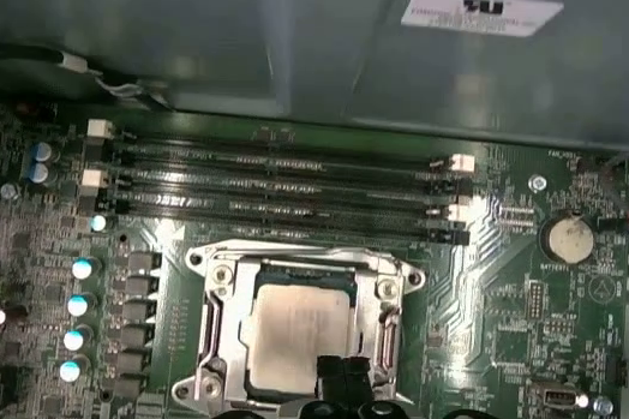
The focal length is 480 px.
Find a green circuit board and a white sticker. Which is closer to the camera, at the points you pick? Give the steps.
Green circuit board: at (504, 321), depth: about 20.7 cm
White sticker: at (473, 12), depth: about 10.1 cm
Comparison: 10.1 < 20.7
Answer: white sticker
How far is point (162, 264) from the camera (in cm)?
20.2
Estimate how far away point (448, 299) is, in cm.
20.6
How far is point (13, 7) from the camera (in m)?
0.126
